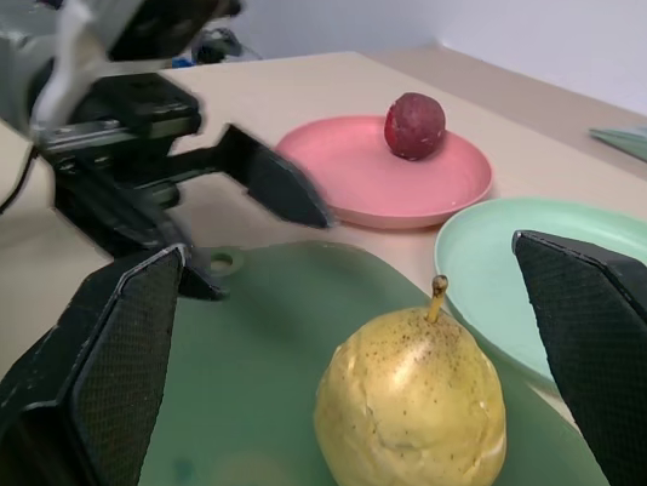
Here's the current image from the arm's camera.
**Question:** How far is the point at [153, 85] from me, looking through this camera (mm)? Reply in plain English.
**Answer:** From the viewpoint of this photo, the point at [153, 85] is 205 millimetres away.

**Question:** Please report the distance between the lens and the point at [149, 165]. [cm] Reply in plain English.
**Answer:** From the viewpoint of this photo, the point at [149, 165] is 21.5 centimetres away.

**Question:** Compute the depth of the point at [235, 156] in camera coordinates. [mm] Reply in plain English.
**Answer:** The depth of the point at [235, 156] is 230 millimetres.

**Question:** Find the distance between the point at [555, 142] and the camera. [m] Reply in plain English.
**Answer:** From where the picture was taken, the point at [555, 142] is about 0.542 metres away.

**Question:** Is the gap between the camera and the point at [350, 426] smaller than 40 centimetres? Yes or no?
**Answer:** yes

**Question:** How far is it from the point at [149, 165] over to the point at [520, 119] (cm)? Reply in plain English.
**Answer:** The segment joining the point at [149, 165] and the point at [520, 119] has a length of 51.3 centimetres.

